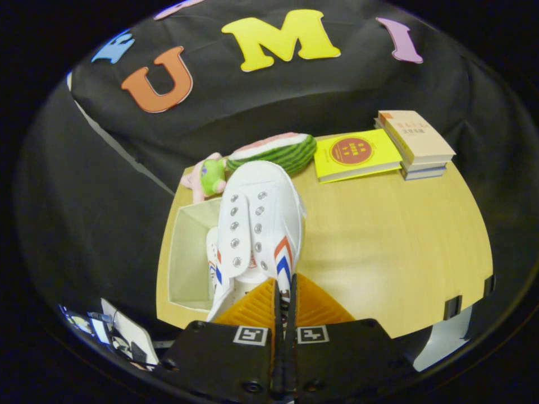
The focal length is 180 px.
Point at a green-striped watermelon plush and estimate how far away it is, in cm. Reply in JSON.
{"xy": [286, 149], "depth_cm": 49.9}
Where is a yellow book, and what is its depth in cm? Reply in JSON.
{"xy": [360, 153], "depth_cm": 51.7}
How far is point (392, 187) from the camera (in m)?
0.490
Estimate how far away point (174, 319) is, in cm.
36.6
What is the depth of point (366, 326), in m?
0.060
